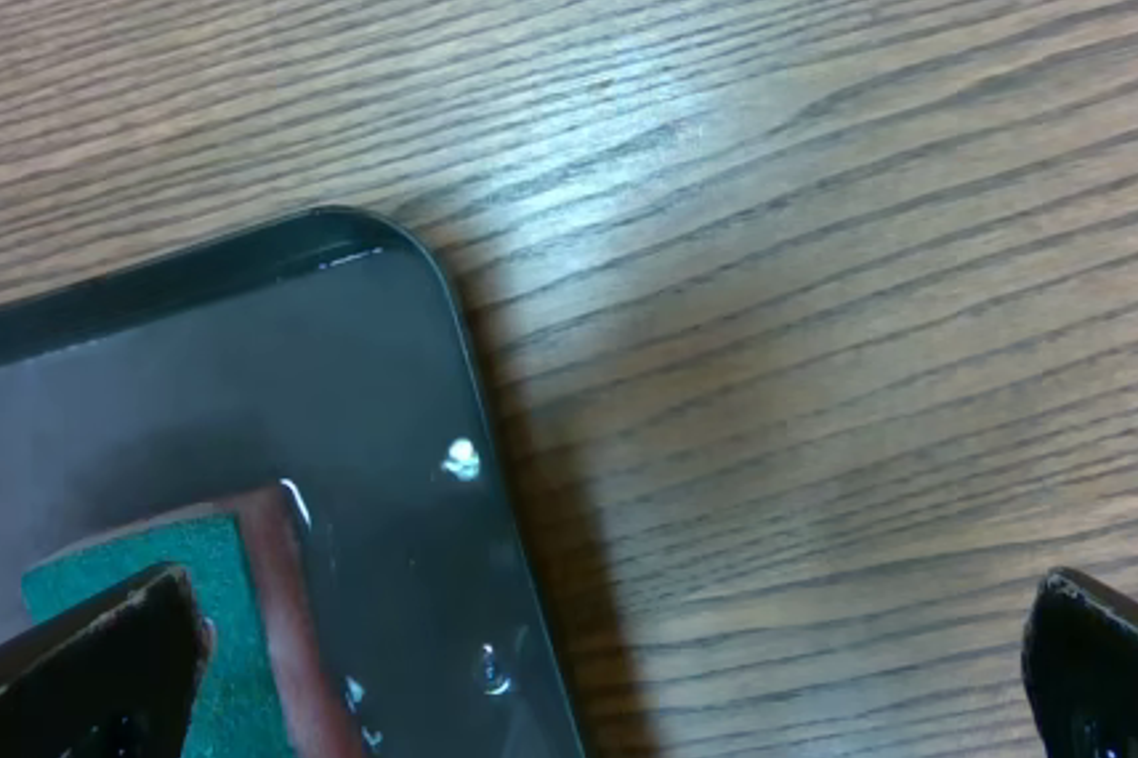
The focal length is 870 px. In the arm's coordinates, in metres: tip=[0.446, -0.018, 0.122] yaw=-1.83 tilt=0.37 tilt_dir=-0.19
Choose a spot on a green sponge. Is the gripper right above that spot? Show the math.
Green sponge: at (235, 738)
Going straight down, the gripper lands at: (623, 406)
Error right in the image: about -0.089 m
Error up in the image: about -0.075 m
Image right, in the arm's axes = (cos(yaw), sin(yaw)) = (cos(-1.83), sin(-1.83)) = (-0.256, -0.967)
Image up, in the arm's axes = (-sin(yaw), cos(yaw)) = (0.967, -0.256)
Move = error right * image right + error up * image up = -0.089 * (-0.256, -0.967) + (-0.075) * (0.967, -0.256) = (-0.050, 0.105) m
Goal = tip + move = (0.446, -0.018) + (-0.050, 0.105) = (0.396, 0.087) m
Distance to move = sqrt((-0.050)^2 + 0.105^2) = 0.116 m
Lined up (within 0.02 m)? 0.116 >= 0.02, so no
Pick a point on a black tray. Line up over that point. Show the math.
Black tray: at (248, 365)
Going straight down, the gripper lands at: (623, 406)
Error right in the image: about -0.095 m
Error up in the image: about 0.009 m
Image right, in the arm's axes = (cos(yaw), sin(yaw)) = (cos(-1.83), sin(-1.83)) = (-0.256, -0.967)
Image up, in the arm's axes = (-sin(yaw), cos(yaw)) = (0.967, -0.256)
Move = error right * image right + error up * image up = -0.095 * (-0.256, -0.967) + 0.009 * (0.967, -0.256) = (0.033, 0.090) m
Goal = tip + move = (0.446, -0.018) + (0.033, 0.090) = (0.479, 0.072) m
Distance to move = sqrt(0.033^2 + 0.090^2) = 0.096 m
Lined up to begin with (within 0.02 m)? 0.096 >= 0.02, so no
